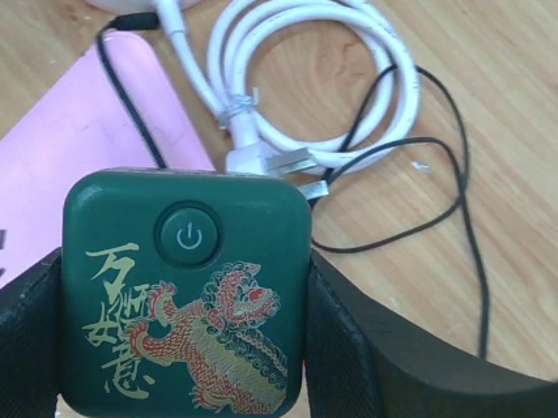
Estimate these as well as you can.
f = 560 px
Question: If you measured from the camera, would the surface at (200, 217) or the surface at (447, 218) be closer? Answer in a sentence.
Answer: Comparing the surface at (200, 217) with the surface at (447, 218), the nearer to the camera is the surface at (200, 217).

Question: Is it the case that the surface at (79, 333) lies farther from the camera than the surface at (199, 68)?
Answer: nope

Question: Which sits closer to the camera, the surface at (333, 176) or the surface at (182, 400), in this frame? Answer in a sentence.
Answer: Of the surface at (333, 176) and the surface at (182, 400), the one in front from the camera's view is the surface at (182, 400).

Question: Between the surface at (182, 400) and the surface at (557, 341), what's the distance? Answer in cm. Answer in a sentence.
Answer: The distance of the surface at (182, 400) from the surface at (557, 341) is about 21.4 cm.

Question: How far is the surface at (557, 341) from where the picture was taken? Answer in cm. Answer in a sentence.
Answer: The surface at (557, 341) is at a depth of 27.7 cm.

Question: what is distance between the surface at (79, 333) and the surface at (199, 68)
Answer in cm. Answer in a sentence.
Answer: From the surface at (79, 333) to the surface at (199, 68) it is 17.8 cm.

